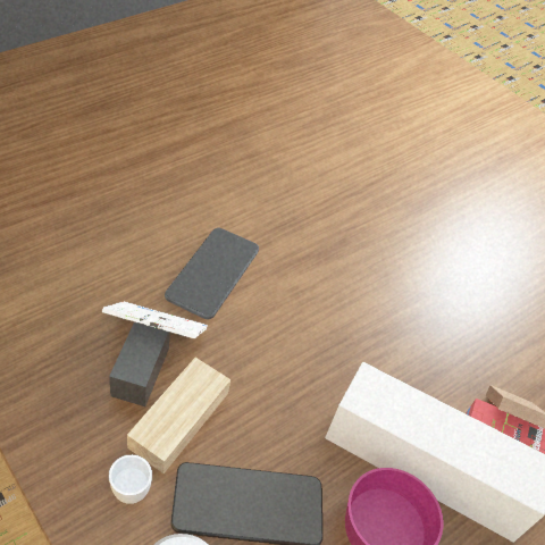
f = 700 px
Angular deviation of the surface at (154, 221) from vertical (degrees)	90
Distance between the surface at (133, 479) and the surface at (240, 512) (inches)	4.5
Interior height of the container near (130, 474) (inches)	0.9
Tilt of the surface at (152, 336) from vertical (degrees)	90
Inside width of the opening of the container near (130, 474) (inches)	1.5
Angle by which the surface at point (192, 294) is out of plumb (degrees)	90
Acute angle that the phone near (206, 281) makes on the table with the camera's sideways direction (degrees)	65
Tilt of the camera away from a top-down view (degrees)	41
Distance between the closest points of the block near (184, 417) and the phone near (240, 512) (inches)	0.4
